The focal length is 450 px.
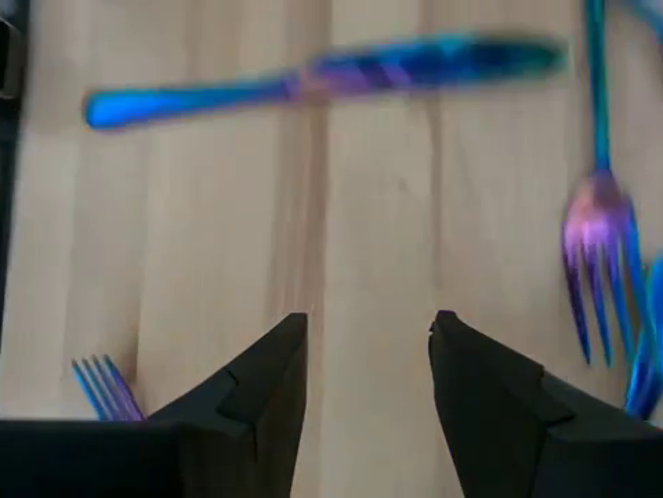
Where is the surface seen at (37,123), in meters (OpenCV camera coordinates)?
(-0.166, -0.071, 0.249)

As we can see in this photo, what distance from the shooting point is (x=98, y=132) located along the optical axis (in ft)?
0.771

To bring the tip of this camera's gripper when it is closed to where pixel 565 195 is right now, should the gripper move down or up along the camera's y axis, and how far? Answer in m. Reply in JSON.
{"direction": "up", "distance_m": 0.039}

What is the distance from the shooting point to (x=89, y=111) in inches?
9.37

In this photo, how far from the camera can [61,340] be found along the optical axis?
0.750 feet

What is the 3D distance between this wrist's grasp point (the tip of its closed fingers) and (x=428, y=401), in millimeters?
79

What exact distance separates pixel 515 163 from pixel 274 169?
10.1cm

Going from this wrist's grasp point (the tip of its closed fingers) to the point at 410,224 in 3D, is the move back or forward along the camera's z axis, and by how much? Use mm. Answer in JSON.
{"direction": "forward", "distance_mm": 72}

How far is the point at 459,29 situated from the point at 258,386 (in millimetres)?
172

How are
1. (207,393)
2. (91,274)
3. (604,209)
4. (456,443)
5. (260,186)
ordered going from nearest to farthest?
1. (207,393)
2. (456,443)
3. (604,209)
4. (260,186)
5. (91,274)

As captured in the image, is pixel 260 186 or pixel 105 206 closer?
pixel 260 186

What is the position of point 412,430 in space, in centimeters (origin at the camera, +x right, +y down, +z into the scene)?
(3.1, 7.0, 17.3)

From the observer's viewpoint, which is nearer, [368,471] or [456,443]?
[456,443]

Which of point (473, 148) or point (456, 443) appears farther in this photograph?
point (473, 148)

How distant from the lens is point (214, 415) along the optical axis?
5.8 cm

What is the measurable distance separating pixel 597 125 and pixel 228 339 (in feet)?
0.561

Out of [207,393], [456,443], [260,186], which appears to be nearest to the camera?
[207,393]

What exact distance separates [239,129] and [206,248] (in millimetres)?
58

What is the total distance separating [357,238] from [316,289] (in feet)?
0.090

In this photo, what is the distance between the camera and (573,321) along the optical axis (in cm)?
16.0

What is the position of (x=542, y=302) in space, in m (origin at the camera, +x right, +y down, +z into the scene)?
(0.077, 0.019, 0.164)

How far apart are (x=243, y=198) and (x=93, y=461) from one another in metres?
0.176

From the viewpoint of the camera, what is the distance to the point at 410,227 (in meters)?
0.181

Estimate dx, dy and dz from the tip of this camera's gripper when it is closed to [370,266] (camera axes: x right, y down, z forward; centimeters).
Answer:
(0.7, -1.2, 7.5)

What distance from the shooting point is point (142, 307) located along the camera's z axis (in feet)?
0.707

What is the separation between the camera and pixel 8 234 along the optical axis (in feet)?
0.813

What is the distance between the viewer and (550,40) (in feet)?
0.564
